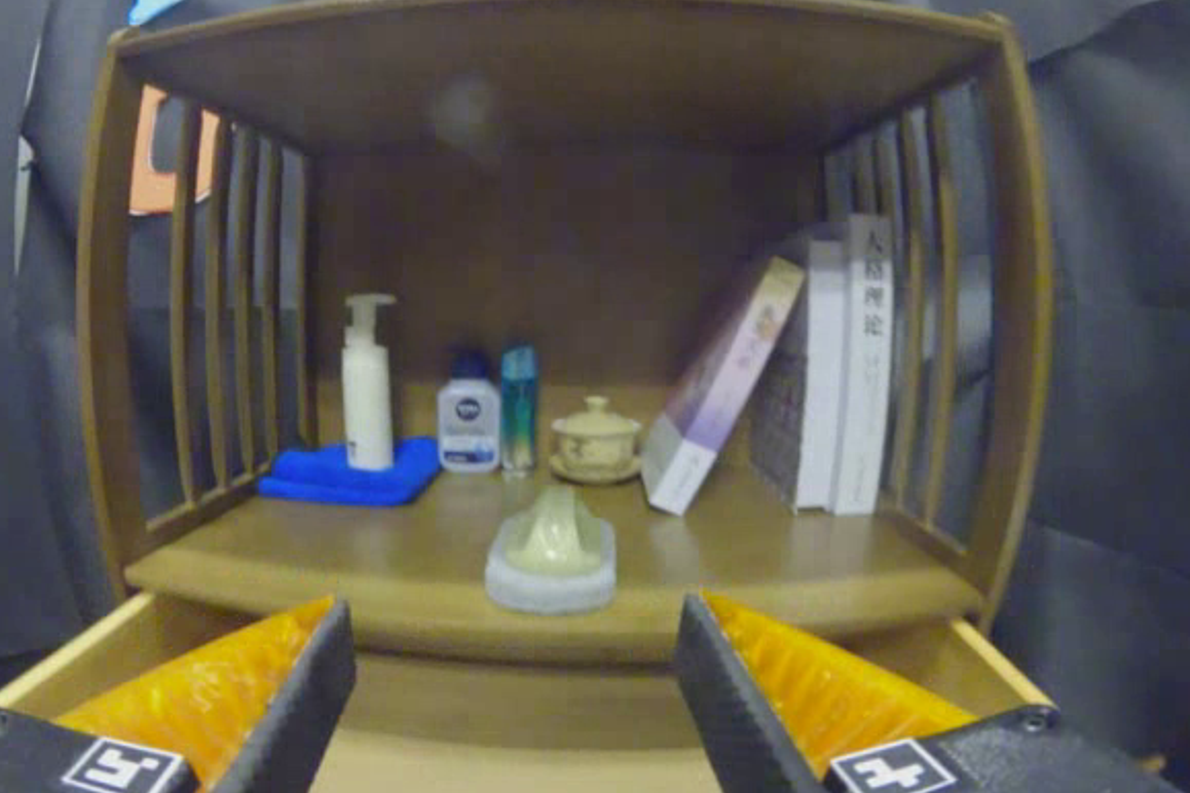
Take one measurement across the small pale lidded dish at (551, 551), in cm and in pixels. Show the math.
Actual size ≈ 7.2 cm
Edges: (488, 550), (615, 550)
Size in pixels = 615 - 488 = 127 px
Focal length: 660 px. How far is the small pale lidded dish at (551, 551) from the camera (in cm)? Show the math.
Depth = focal length * actual size / size in pixels = 660 * 7.2 / 127 = 37.4 cm
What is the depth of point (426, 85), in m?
0.447
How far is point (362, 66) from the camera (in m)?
0.402
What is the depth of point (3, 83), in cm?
84.8
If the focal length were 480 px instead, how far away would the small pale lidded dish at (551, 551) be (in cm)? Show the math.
Depth = focal length * actual size / size in pixels = 480 * 7.2 / 127 = 27.2 cm
